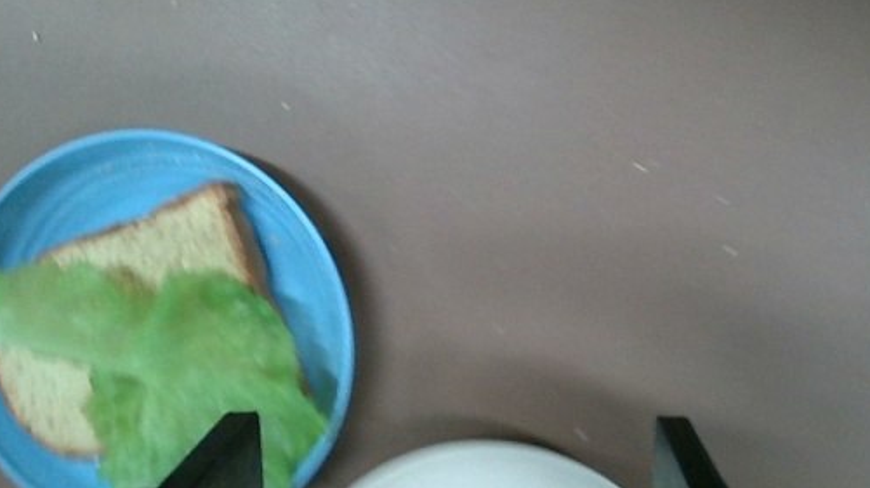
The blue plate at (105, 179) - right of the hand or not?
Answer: no
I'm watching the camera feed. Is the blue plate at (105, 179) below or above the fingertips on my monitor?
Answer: above
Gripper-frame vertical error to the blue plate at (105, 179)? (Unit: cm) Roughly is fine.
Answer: up 4 cm
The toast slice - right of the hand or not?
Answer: no
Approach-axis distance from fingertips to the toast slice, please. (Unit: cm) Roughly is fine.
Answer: approximately 16 cm
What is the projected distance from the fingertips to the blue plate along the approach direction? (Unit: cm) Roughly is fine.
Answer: approximately 17 cm
